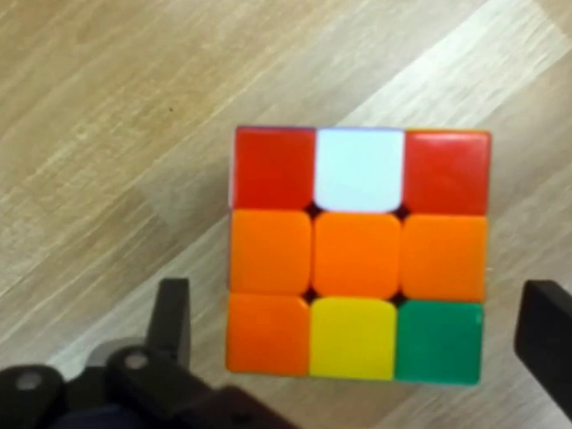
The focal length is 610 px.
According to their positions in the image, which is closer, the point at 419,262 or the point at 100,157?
the point at 419,262

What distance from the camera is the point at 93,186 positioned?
7.60 inches

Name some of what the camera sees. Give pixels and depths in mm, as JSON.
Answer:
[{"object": "cube", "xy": [357, 254], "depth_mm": 139}]

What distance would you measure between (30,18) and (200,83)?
5.9 cm

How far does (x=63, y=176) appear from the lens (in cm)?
19.3

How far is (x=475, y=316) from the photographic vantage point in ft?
0.453

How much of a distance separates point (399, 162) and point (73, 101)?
111 mm

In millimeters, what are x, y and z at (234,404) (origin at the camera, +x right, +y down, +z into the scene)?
(-8, 30, 94)

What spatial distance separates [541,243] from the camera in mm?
193

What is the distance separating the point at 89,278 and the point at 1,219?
0.035 m

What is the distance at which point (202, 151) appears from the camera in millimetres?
193

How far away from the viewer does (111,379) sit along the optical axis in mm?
108

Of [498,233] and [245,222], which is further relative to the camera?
[498,233]

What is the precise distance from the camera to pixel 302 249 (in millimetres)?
139

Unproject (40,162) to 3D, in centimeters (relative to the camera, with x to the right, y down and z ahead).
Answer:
(-8.0, -1.7, 19.3)

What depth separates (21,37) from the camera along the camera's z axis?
0.192 m

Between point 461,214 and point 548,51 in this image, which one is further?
point 548,51

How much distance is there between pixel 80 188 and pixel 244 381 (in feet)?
0.270
